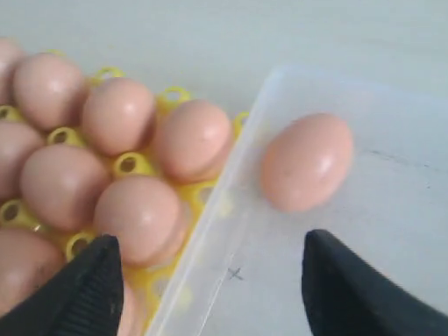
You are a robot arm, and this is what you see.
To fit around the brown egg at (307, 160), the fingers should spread 5.8 centimetres.
